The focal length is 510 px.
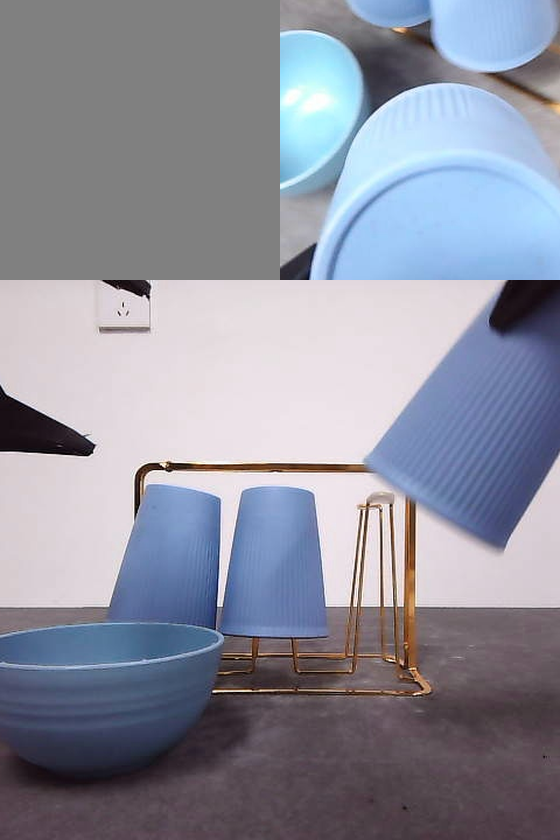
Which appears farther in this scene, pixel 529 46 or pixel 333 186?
pixel 333 186

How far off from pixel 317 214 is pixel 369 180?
10.99 inches

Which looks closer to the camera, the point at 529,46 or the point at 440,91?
the point at 440,91

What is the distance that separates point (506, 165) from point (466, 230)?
0.014 metres

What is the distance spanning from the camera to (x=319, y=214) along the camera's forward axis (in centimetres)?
36.0

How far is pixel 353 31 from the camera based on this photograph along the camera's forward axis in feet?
1.397

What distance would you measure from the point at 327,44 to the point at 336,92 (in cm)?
4.0

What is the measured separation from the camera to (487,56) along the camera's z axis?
31.1 centimetres

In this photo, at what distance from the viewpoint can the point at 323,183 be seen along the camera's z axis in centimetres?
33.8

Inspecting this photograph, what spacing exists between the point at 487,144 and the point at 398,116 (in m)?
0.032

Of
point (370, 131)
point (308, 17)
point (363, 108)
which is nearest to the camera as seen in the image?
point (370, 131)

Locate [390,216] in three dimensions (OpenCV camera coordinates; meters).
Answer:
(-0.005, 0.014, 0.092)

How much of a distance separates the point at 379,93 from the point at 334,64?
0.043 metres

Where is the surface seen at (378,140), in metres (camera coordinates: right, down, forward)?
(-0.009, 0.000, 0.111)

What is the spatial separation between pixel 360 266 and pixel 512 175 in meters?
0.032

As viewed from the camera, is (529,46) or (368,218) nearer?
(368,218)

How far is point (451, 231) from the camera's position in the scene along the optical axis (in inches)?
3.64

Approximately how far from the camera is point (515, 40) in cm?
30.1

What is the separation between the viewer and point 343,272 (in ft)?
0.311

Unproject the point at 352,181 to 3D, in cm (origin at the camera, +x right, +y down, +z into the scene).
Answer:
(-1.3, 0.8, 9.9)

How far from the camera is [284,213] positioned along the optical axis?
14.52 inches

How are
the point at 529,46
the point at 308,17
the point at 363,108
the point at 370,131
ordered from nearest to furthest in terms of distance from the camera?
the point at 370,131 < the point at 529,46 < the point at 363,108 < the point at 308,17

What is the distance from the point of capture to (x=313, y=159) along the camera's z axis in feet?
1.220
